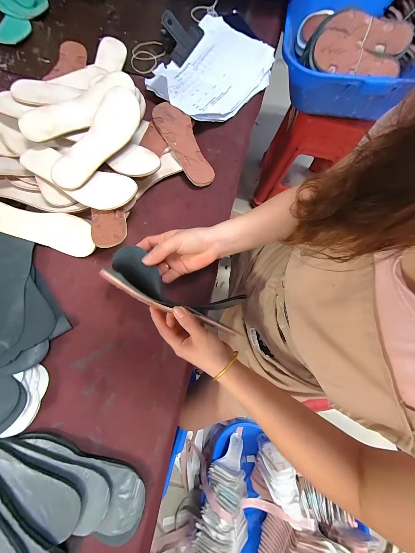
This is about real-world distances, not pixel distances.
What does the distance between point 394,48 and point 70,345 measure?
1.13 meters

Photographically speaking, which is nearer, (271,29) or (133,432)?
(133,432)

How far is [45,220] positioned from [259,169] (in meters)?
1.21

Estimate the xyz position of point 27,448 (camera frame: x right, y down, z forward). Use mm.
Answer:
(-286, 273, 324)

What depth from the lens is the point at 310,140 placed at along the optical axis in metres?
0.77

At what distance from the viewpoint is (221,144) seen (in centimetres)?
49.5

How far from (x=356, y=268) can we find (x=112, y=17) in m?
0.92

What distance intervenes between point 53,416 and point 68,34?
960 millimetres

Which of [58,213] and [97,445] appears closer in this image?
[97,445]

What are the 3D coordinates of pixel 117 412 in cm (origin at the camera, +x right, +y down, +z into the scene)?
(-15.6, 23.5, 35.4)

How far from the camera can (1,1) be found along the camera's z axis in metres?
0.55

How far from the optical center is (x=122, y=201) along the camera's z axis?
36.3 cm

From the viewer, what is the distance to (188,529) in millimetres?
858

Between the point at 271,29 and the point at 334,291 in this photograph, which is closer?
the point at 334,291

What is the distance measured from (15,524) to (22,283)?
35.7 cm

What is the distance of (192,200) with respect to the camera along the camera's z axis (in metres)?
0.46

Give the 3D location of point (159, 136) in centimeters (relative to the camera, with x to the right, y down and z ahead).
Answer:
(-10.6, -31.2, 45.5)

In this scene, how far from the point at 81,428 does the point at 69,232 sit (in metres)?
0.35

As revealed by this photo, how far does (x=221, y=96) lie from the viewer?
0.51 m

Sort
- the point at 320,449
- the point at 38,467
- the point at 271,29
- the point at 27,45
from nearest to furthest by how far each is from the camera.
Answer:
1. the point at 320,449
2. the point at 38,467
3. the point at 27,45
4. the point at 271,29

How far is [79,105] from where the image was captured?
1.308 ft

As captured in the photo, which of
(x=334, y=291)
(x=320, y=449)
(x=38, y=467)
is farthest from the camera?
(x=38, y=467)

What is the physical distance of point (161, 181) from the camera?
17.88 inches
